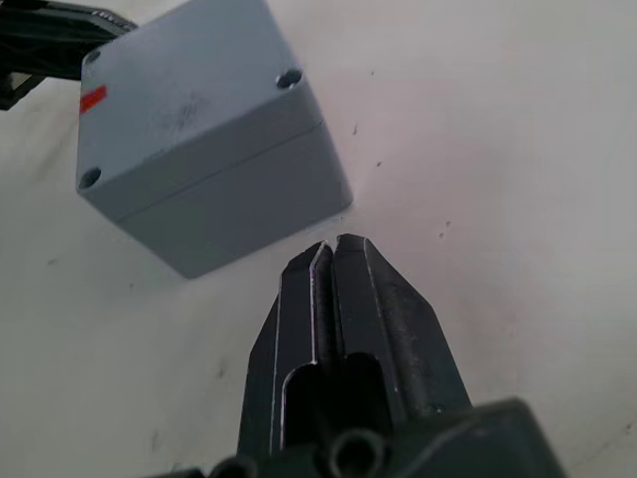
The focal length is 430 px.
Seen from the camera, pixel <441, 228> lies at a depth of 13.6 cm.
Pixel <55, 25> sits 15.9 cm from the camera.
In this image, the depth of pixel <202, 159> is roughly 11.5 cm.
Along the camera's viewing axis, pixel <474, 215> is 13.7 cm out.
Pixel <474, 215> lies at a distance from pixel <469, 291> of about 2.7 cm.
The distance of pixel <568, 451> from pixel <202, 159> is about 11.5 cm.
Pixel <568, 451> has a depth from the camera of 10.1 cm.
